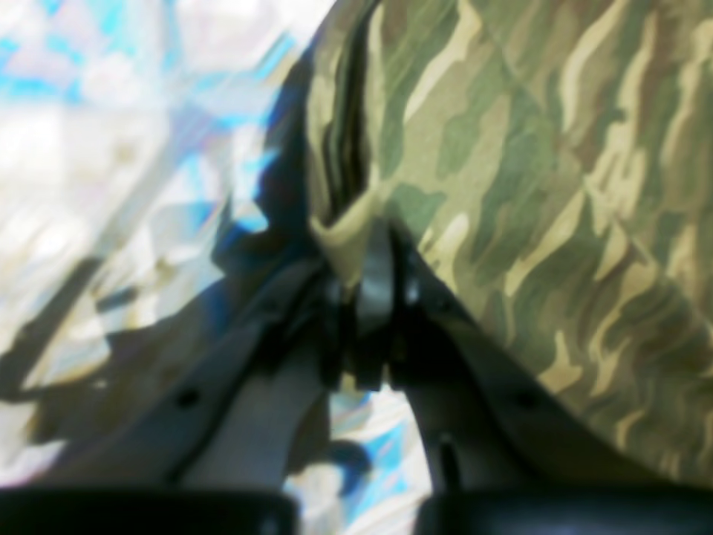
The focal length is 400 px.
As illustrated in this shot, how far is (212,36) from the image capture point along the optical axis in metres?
0.13

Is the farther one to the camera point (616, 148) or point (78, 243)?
point (616, 148)

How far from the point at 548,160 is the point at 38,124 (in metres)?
0.17

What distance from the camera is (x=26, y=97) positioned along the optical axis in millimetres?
108

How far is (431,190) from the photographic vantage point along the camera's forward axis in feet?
0.45

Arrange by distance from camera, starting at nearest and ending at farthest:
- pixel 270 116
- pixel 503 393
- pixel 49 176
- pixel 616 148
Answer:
pixel 503 393, pixel 49 176, pixel 270 116, pixel 616 148

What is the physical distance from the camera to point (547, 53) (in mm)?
167

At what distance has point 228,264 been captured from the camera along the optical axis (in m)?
0.12

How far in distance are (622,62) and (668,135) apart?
0.04 meters

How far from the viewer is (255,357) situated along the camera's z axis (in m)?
0.07

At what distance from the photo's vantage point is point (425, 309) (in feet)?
0.28

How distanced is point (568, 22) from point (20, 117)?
7.89 inches

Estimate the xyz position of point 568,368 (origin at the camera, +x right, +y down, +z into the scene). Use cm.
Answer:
(9.0, 4.3, 16.8)

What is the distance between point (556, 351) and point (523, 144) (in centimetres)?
8.6

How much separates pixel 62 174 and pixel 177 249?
0.112 feet

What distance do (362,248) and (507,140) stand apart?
8.9 cm

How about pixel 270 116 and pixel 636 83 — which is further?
pixel 636 83

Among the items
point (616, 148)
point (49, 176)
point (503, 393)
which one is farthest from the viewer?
point (616, 148)

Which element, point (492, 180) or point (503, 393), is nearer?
point (503, 393)

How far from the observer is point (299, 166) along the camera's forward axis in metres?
0.13

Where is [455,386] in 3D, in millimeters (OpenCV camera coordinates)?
(18, 22, 74)

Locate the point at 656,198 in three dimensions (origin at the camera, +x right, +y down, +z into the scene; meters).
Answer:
(0.145, -0.033, 0.190)

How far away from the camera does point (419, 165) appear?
13.7cm
